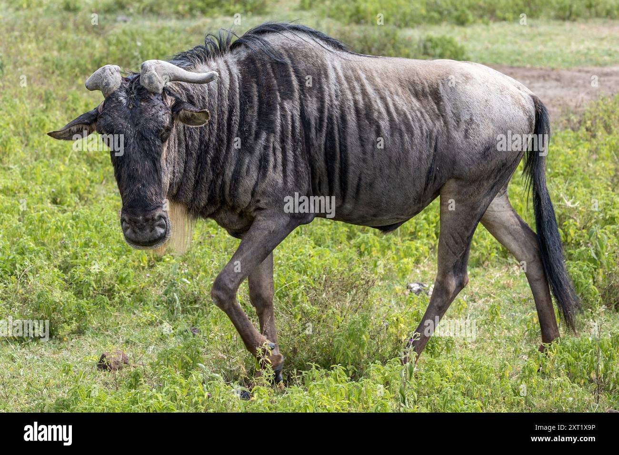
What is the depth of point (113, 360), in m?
5.43
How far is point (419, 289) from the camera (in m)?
6.89
